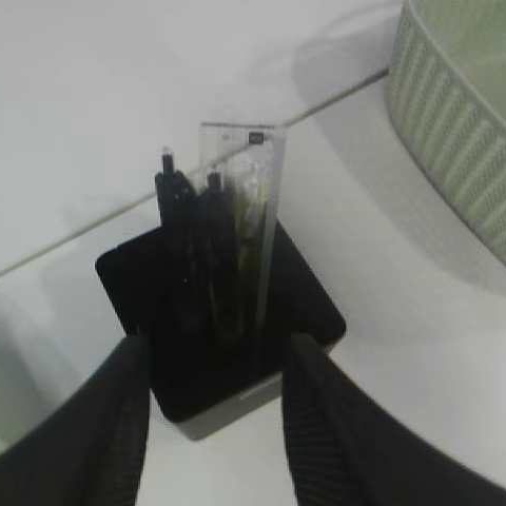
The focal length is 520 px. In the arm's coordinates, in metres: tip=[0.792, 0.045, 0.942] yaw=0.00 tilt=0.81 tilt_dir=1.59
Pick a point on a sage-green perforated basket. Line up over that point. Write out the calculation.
Sage-green perforated basket: at (465, 94)
Going straight down, the gripper lands at: (218, 409)
Error right in the picture: about 0.119 m
Error up in the picture: about 0.149 m
Picture right, in the arm's axes = (cos(yaw), sin(yaw)) = (cos(0.00), sin(0.00)) = (1.000, 0.000)
Picture up, in the arm's axes = (-sin(yaw), cos(yaw)) = (0.000, 1.000)
Move = error right * picture right + error up * picture up = 0.119 * (1.000, 0.000) + 0.149 * (0.000, 1.000) = (0.119, 0.149) m
Goal = tip + move = (0.792, 0.045) + (0.119, 0.149) = (0.911, 0.194) m
Length of the move = sqrt(0.119^2 + 0.149^2) = 0.191 m
Lined up already (within 0.02 m)? 0.191 >= 0.02, so no
